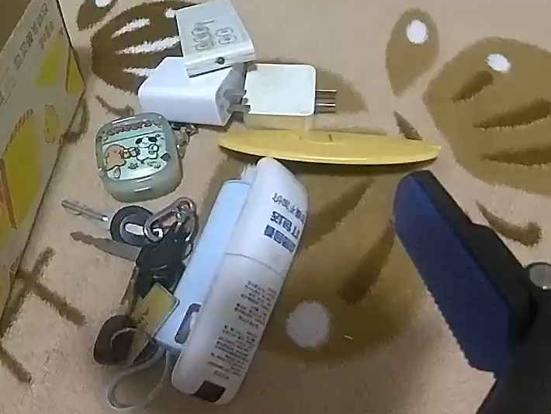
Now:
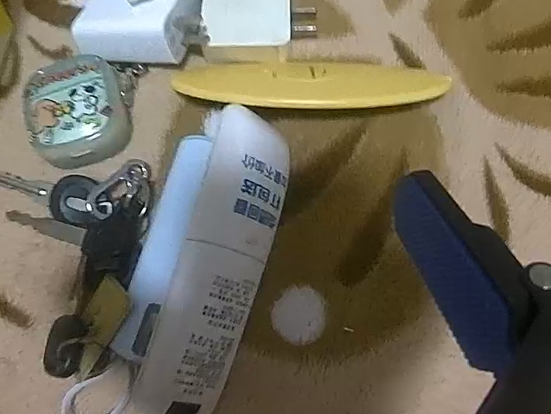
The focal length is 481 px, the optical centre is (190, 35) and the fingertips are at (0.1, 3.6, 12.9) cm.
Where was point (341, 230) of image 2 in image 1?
[346, 260]
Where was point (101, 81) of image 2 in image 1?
[162, 134]
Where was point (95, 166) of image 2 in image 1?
[151, 201]
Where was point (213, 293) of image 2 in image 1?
[244, 294]
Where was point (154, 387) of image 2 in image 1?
[190, 368]
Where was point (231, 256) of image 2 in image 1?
[260, 268]
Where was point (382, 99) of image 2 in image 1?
[386, 159]
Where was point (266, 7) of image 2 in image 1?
[296, 86]
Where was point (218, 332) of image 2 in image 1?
[245, 327]
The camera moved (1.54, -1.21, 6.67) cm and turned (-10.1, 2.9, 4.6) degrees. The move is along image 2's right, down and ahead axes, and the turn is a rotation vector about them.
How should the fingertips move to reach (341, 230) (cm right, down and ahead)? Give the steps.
In image 1: (346, 260)
Lens distortion: too large to triangulate
Depth ≈ 20.2 cm
Right of the camera ≈ 7.0 cm
Down from the camera ≈ 9.1 cm
Offset = (right, down, depth) - fingertips = (7.0, 9.1, 20.2) - (0.1, 3.6, 12.9) = (6.9, 5.5, 7.3) cm
Between the fingers? no
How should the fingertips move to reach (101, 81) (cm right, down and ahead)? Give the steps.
In image 1: (162, 134)
Lens distortion: small
Without the rotation = (162, 134) rotated by (10.1, -2.9, -4.6) degrees = (143, 51)
Disparity in x = 143 - 101 = 42 px
Pixels from centre = 143 - 190 = -47 px
Depth = (focal length × move right - pixels from centre × move ahead) / disparity = (481 × 1.54 - (-47) × 6.67) / 42 = (740.74 - (-313.49)) / 42 = 1054.23 / 42 = 25.1 cm
Right of the camera = (x - centre x) × depth / focal length = (101 - 190) × 25.1 / 481 = -4.6 cm
Down from the camera = (y - centre y) × depth / focal length = (81 - 35) × 25.1 / 481 = 2.4 cm
Offset = (right, down, depth) - fingertips = (-4.6, 2.4, 25.1) - (0.1, 3.6, 12.9) = (-4.7, -1.2, 12.2) cm
Between the fingers? no
